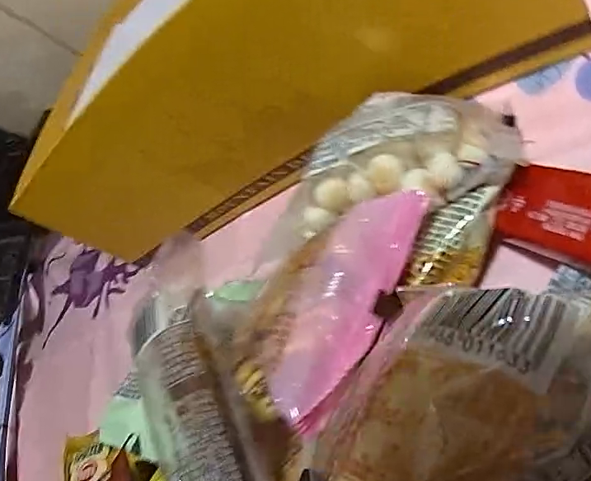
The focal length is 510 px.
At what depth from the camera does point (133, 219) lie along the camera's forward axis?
31.4 centimetres

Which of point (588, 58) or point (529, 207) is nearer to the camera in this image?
point (529, 207)

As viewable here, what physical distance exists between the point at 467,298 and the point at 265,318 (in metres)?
0.092

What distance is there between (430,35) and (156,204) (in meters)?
0.181

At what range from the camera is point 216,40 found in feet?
0.667

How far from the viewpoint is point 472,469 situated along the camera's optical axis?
75 millimetres

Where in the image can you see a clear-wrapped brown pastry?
(435, 466)

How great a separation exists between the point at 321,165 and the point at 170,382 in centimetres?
10.0

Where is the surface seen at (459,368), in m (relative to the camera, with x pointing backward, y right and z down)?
(-0.083, 0.029, 0.022)

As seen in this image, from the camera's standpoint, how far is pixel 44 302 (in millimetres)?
552

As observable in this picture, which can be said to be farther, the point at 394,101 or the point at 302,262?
the point at 394,101

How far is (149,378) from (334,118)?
0.143 metres

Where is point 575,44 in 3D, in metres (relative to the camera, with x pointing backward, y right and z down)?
(-0.192, 0.117, -0.095)

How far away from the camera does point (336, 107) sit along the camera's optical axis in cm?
23.6

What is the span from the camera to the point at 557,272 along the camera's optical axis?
14.5 cm

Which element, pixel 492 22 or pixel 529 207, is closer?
pixel 529 207

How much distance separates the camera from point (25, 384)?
0.496 metres

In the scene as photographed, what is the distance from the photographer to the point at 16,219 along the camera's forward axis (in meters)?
0.539
